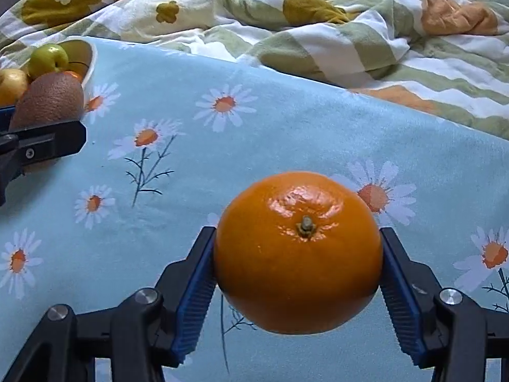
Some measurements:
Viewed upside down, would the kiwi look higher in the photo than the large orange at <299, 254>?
no
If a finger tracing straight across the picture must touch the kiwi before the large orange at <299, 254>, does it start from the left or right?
left
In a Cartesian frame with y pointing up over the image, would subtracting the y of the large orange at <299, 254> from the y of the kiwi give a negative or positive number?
positive
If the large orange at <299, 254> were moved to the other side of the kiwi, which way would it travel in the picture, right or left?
left
